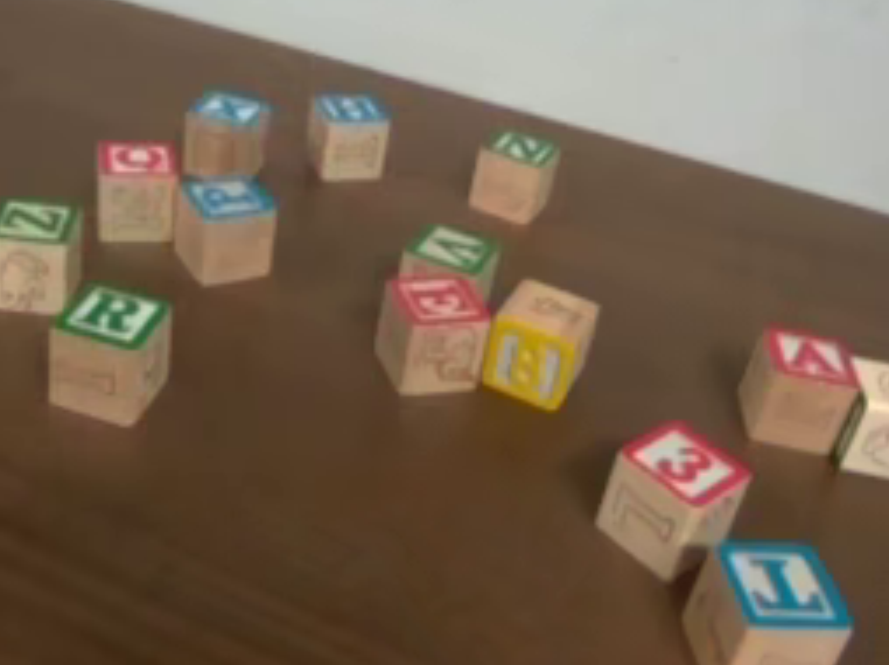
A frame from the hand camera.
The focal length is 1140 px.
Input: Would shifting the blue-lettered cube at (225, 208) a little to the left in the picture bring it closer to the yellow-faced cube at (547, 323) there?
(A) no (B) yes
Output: (A)
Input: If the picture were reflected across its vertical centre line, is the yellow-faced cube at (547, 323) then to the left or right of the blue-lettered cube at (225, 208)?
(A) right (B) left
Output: (B)
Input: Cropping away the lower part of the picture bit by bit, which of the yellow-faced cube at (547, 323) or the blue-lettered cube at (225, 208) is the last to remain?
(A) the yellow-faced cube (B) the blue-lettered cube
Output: (B)
